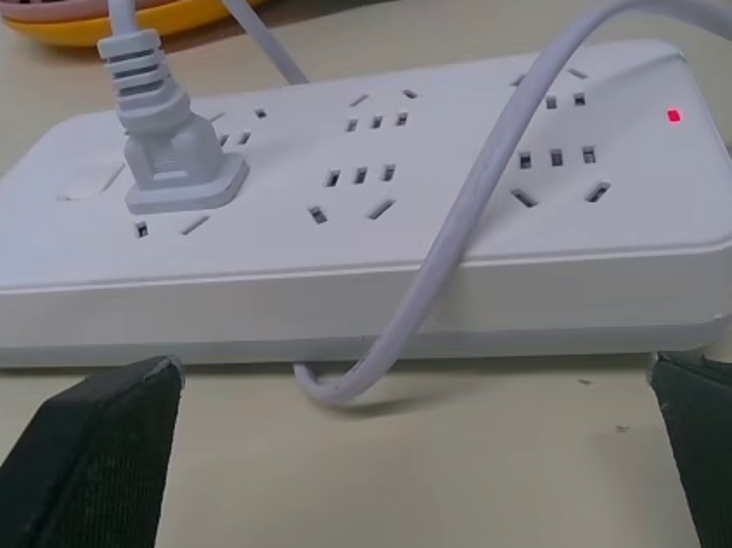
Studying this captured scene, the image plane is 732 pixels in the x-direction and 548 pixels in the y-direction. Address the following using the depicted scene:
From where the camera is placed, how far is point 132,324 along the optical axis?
15.3cm

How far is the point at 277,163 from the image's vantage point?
0.17m

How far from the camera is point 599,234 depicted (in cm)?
12.7

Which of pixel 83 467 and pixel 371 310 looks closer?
pixel 83 467

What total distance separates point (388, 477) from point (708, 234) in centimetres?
7.3

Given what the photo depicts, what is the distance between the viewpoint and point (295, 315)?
5.64 inches

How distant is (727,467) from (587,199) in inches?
2.76

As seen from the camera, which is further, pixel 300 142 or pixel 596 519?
pixel 300 142

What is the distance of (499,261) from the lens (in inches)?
5.02

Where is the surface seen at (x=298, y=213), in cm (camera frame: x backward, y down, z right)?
(-15.2, -1.3, -1.5)

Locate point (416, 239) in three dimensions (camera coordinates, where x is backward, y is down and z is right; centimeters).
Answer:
(-13.5, -0.7, 1.0)

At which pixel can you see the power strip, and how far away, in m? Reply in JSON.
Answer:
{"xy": [327, 210], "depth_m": 0.151}

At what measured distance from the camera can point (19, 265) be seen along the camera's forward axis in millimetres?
161

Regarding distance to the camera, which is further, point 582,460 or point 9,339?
point 9,339

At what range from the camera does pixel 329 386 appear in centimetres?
14.1

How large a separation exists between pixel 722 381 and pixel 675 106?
0.323 feet

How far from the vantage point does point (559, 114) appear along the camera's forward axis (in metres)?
0.16

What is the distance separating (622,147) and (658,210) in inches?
0.97
